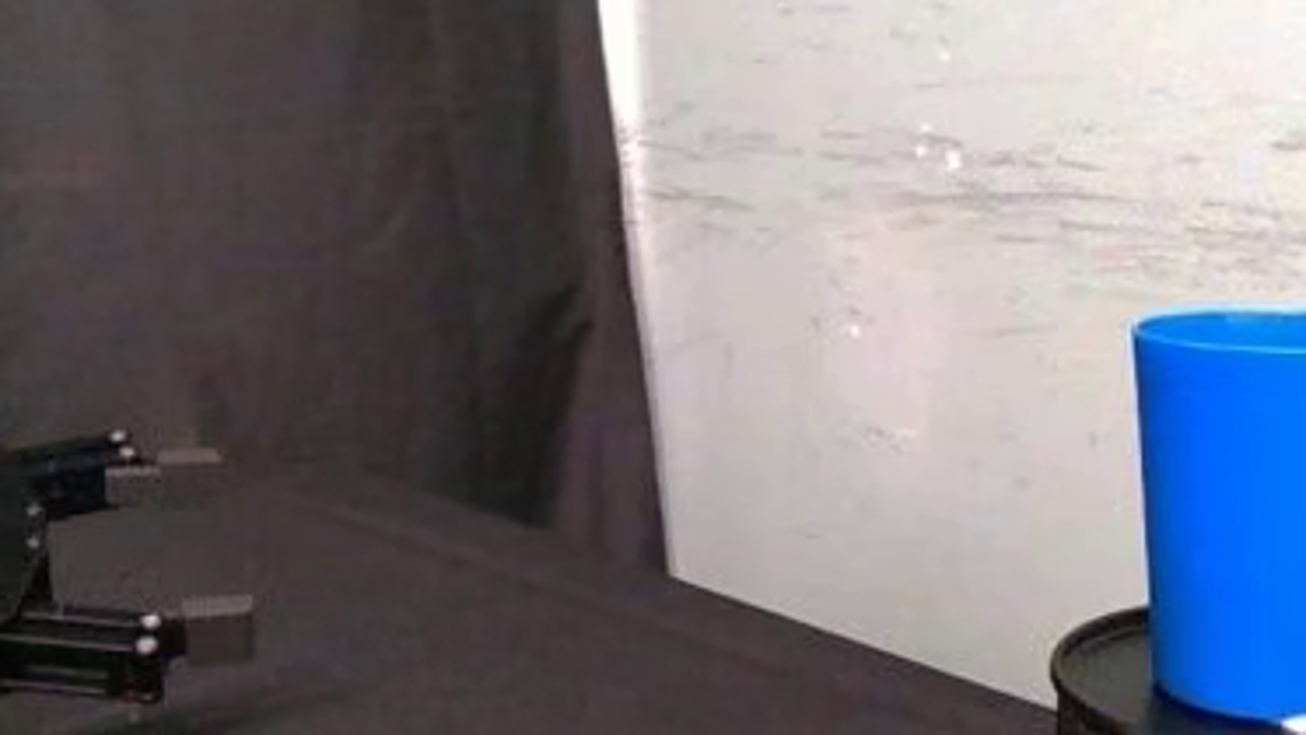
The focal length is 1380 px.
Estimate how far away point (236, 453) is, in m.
0.90
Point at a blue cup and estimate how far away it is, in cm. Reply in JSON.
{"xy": [1279, 418], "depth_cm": 27.4}
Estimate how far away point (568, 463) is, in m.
1.09
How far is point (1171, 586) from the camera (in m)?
0.30
